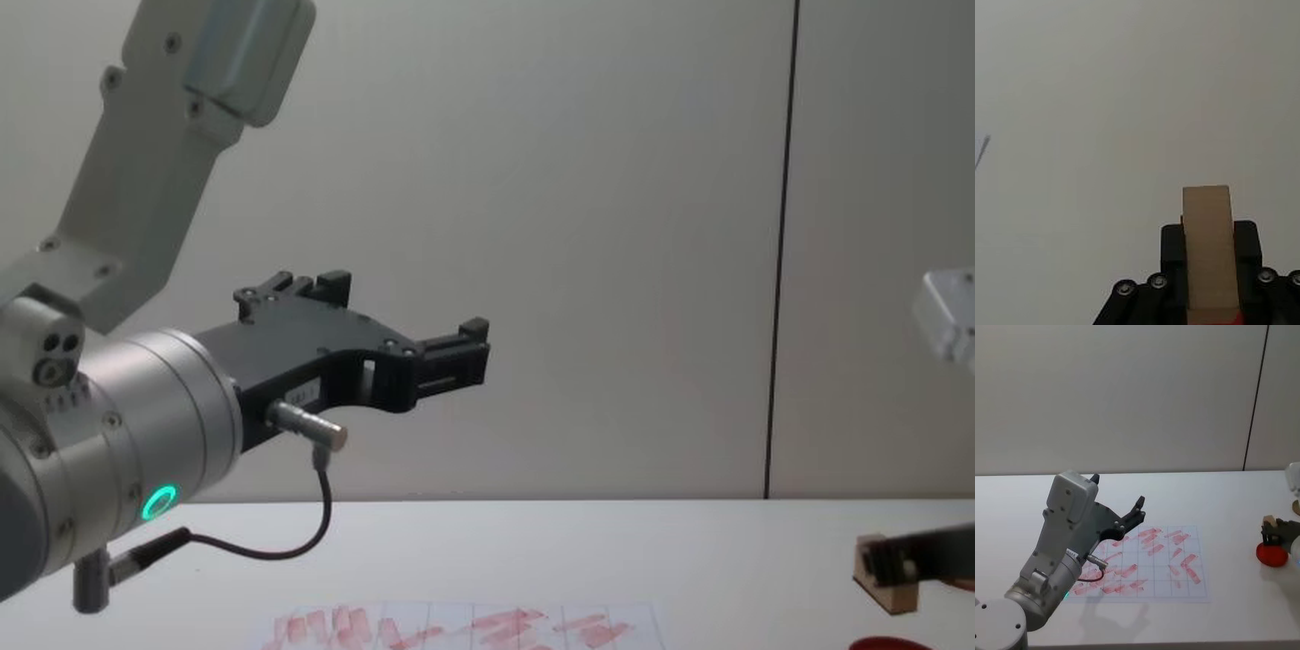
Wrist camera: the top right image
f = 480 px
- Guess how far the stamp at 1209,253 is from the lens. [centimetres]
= 15.8
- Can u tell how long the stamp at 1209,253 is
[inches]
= 1.8
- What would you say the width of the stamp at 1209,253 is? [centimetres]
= 1.6
